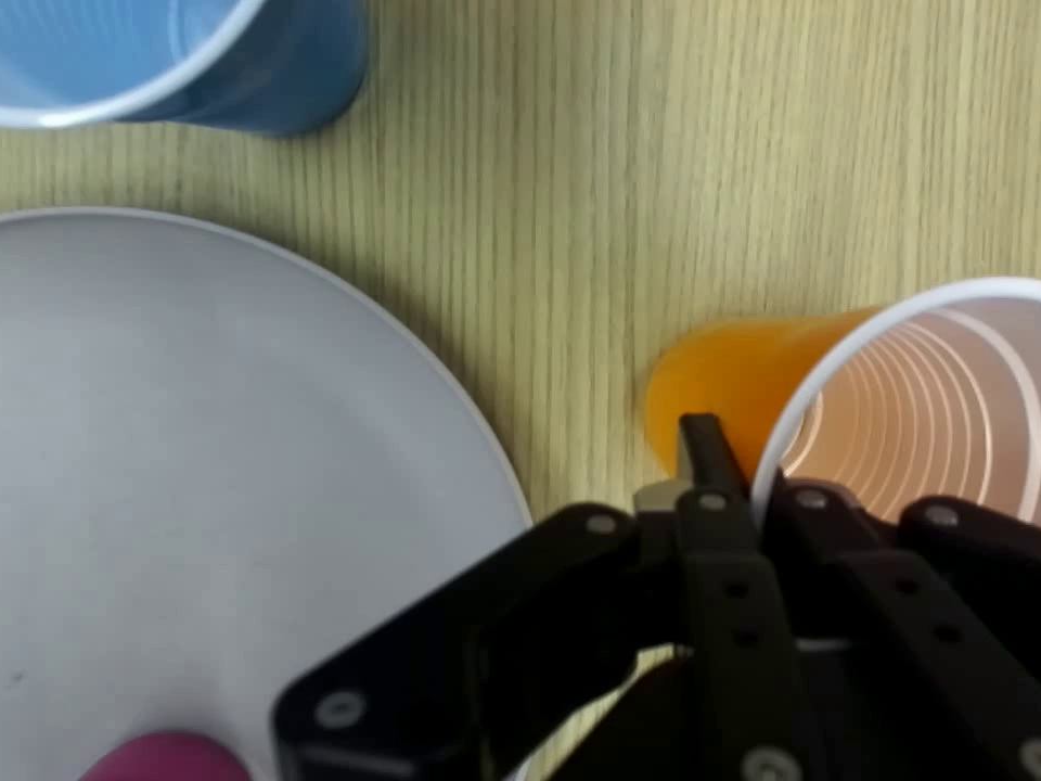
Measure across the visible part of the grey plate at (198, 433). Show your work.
Real size ~ 16.6 cm
Edges: (201, 221), (201, 732)
Size in the image = 732 - 221 = 511 px
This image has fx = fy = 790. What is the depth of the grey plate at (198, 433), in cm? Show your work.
Depth = focal length * real size / size in the image = 790 * 16.6 / 511 = 25.7 cm
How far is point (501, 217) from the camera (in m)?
0.248
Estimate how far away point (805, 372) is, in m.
0.140
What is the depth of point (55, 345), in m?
0.245
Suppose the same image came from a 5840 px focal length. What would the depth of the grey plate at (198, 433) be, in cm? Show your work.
Depth = focal length * real size / size in the image = 5840 * 16.6 / 511 = 189.7 cm
